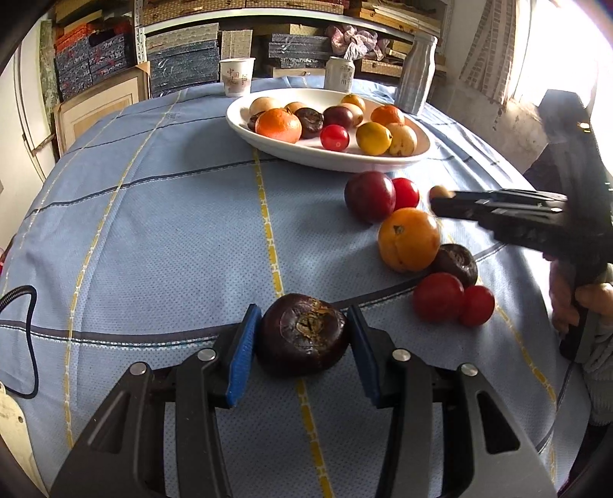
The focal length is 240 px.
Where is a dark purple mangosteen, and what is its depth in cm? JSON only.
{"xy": [303, 334], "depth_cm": 10.2}
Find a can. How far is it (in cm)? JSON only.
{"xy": [339, 75], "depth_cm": 40.8}
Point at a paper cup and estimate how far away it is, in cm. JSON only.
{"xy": [236, 77], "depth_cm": 35.9}
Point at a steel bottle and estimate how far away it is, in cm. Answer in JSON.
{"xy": [416, 77], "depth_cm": 36.5}
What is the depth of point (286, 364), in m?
0.10
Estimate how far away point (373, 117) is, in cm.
27.5
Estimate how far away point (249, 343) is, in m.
0.09
